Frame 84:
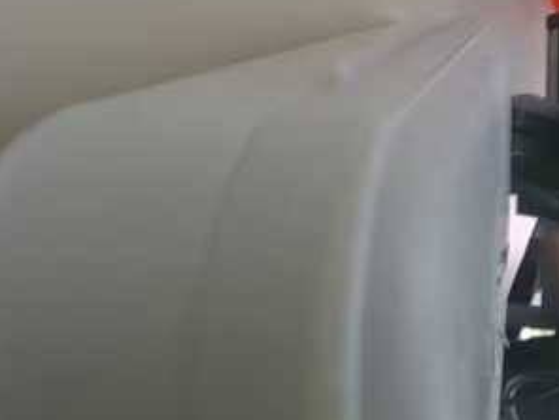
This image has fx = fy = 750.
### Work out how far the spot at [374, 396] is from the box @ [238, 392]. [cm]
1.1 centimetres

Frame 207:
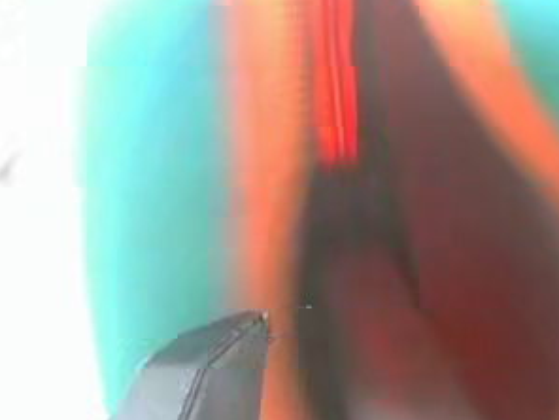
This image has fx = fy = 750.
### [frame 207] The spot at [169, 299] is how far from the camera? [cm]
10.2 centimetres

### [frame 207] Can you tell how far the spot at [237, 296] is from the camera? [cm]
10.4 centimetres

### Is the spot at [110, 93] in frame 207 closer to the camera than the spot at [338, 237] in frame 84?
no

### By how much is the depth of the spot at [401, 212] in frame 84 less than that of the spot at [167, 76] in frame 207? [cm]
3.1 centimetres

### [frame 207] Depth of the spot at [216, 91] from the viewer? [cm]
10.0 centimetres

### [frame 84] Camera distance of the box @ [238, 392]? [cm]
5.7 centimetres

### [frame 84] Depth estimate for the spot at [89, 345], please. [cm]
6.1 centimetres

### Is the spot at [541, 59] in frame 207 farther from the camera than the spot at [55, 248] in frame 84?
yes

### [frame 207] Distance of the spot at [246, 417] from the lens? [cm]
8.9 centimetres

